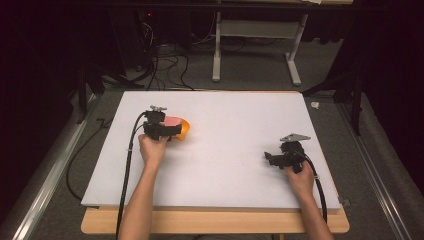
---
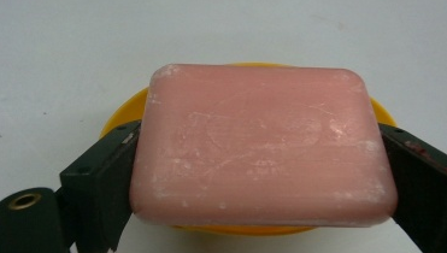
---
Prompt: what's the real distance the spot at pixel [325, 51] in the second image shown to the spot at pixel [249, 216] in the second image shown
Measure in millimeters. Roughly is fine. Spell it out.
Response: one hundred eighty-two millimetres

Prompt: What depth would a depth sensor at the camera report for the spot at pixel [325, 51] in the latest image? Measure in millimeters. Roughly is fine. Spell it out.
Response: two hundred nine millimetres

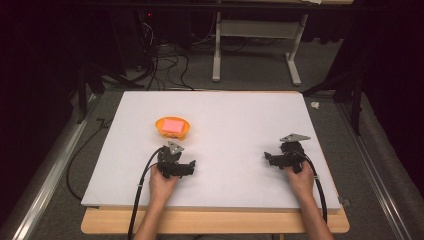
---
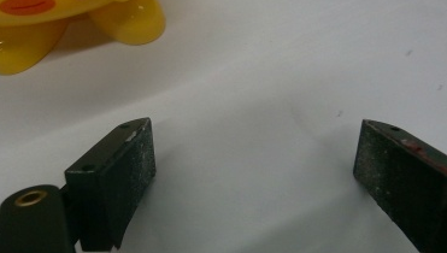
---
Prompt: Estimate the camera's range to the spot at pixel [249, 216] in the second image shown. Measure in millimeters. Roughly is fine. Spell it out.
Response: sixty-eight millimetres

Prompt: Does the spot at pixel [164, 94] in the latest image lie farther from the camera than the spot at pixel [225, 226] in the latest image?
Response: yes

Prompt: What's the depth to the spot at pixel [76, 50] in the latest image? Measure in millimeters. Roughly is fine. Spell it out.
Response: one hundred thirty-two millimetres

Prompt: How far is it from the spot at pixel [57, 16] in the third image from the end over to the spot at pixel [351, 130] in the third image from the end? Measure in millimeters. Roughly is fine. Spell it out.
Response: two hundred thirty-three millimetres

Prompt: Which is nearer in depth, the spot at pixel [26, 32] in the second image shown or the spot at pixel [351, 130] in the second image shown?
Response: the spot at pixel [351, 130] in the second image shown

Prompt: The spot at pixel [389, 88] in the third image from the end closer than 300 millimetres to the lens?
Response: yes

